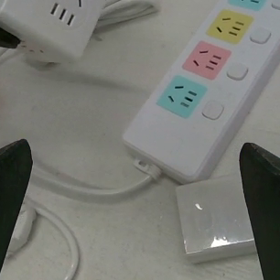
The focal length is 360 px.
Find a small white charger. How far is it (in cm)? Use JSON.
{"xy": [218, 220], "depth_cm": 25.6}
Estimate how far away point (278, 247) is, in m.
0.107
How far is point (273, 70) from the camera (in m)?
0.331
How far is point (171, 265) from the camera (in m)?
0.277
